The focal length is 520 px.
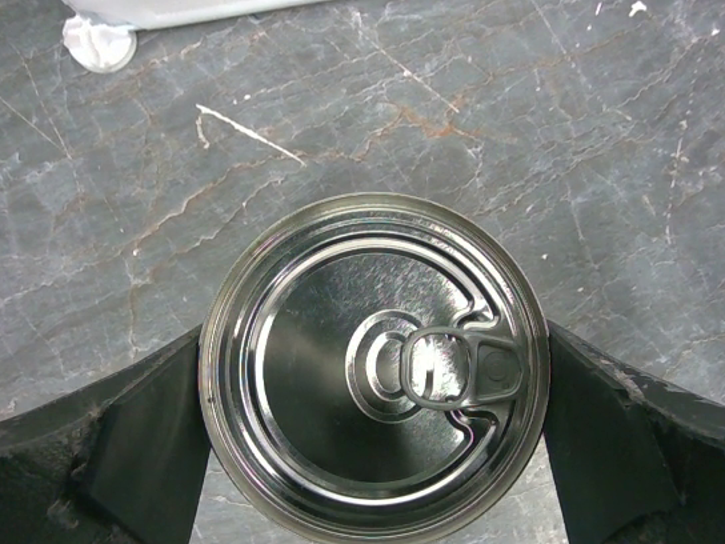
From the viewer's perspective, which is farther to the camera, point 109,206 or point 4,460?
point 109,206

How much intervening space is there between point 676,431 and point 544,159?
232 mm

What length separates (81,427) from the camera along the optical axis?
0.267 ft

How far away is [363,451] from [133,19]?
261mm

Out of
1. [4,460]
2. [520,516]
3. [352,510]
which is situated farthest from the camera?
[520,516]

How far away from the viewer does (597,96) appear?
28.2 cm

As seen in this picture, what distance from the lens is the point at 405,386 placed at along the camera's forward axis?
0.410ft

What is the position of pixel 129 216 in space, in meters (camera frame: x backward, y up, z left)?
(-0.284, 0.030, 0.125)

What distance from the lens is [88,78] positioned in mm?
292

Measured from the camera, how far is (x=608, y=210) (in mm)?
276

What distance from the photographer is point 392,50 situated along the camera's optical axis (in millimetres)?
288

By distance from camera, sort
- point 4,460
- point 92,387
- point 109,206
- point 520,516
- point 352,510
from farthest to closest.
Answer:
point 109,206
point 520,516
point 352,510
point 92,387
point 4,460

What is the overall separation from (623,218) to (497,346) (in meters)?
0.191

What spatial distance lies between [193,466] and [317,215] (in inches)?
2.56

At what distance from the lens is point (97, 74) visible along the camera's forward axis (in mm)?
292

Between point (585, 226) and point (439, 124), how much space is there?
0.097 metres

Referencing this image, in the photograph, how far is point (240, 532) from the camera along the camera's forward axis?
268 millimetres

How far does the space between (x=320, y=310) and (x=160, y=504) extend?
53 mm

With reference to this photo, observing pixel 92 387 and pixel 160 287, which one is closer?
pixel 92 387

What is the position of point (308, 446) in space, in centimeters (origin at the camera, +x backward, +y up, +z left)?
(-12.5, -4.1, 1.3)

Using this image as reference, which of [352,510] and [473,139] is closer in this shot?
[352,510]

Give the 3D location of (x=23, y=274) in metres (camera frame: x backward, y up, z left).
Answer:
(-0.283, -0.001, 0.181)

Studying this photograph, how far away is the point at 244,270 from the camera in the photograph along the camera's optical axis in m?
0.125
